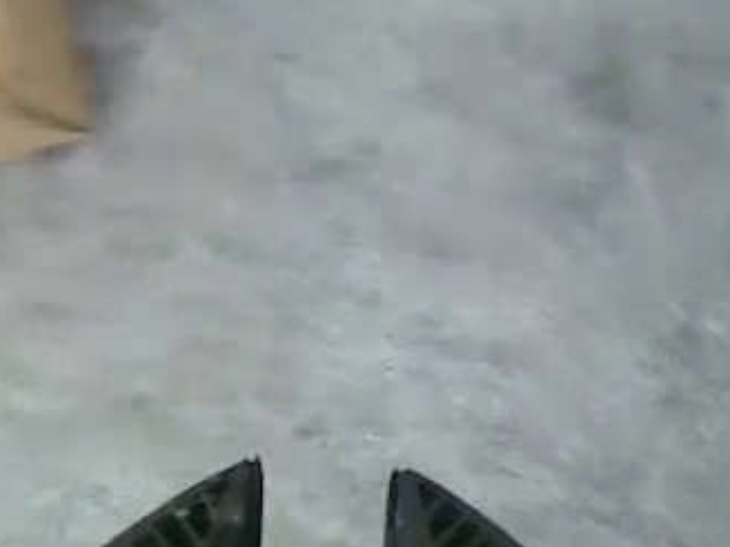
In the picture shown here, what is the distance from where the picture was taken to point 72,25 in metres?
0.23

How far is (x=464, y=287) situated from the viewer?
22.0cm

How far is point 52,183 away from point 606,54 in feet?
0.41

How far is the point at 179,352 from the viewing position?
8.90 inches

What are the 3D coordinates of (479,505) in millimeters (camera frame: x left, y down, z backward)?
(-25, 52, -220)

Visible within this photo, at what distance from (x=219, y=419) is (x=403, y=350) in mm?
45

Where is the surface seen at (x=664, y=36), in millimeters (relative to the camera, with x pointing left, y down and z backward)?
(-63, -49, -214)

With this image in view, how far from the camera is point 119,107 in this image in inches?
8.87

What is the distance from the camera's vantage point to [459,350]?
0.22 m

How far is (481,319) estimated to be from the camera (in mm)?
219

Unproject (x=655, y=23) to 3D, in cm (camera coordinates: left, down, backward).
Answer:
(-6.1, -5.2, -21.4)

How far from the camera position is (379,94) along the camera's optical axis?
8.66 inches

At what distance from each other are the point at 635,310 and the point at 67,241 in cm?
12.7

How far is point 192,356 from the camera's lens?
0.741 feet

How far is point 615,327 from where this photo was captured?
0.710ft

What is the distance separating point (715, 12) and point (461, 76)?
0.05 meters

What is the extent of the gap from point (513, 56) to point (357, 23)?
3.4 cm

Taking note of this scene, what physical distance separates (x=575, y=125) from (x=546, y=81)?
11mm
